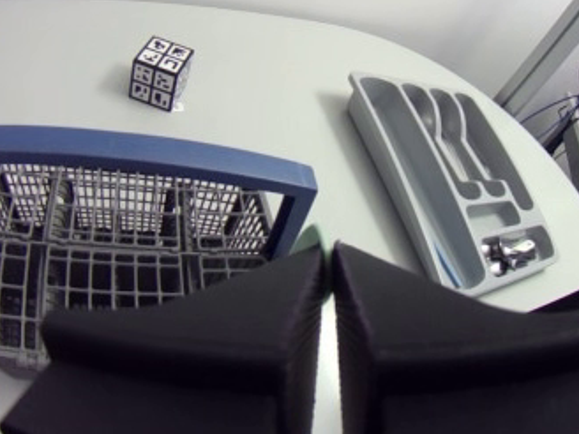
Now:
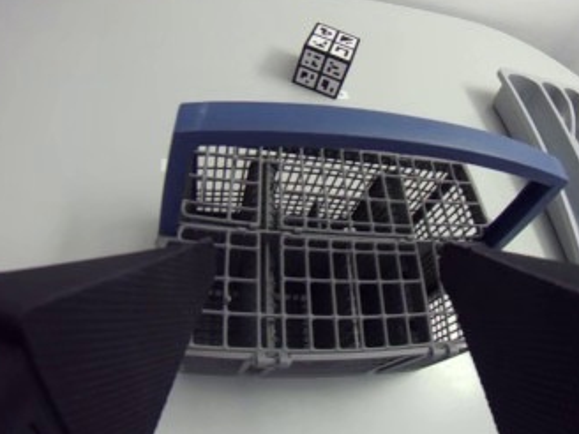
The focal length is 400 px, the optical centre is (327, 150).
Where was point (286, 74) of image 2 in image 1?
[124, 90]
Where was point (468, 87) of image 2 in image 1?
[320, 93]
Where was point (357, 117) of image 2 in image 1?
[47, 134]
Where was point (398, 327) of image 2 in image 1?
hidden
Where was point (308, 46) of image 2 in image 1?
[137, 61]
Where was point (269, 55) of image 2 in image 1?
[111, 71]
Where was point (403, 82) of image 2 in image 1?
[247, 91]
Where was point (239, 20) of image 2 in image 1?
[90, 37]
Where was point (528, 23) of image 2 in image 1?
[405, 26]
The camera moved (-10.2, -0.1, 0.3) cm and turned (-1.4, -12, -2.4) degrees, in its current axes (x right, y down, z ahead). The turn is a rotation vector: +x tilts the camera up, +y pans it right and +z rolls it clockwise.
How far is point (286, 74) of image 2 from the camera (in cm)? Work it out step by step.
Match in image 1: (124, 90)
Lens distortion: too large to triangulate
Estimated depth: about 50.0 cm
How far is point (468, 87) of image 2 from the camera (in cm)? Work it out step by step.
Match in image 1: (320, 93)
Lens distortion: too large to triangulate
Estimated depth: about 61.3 cm
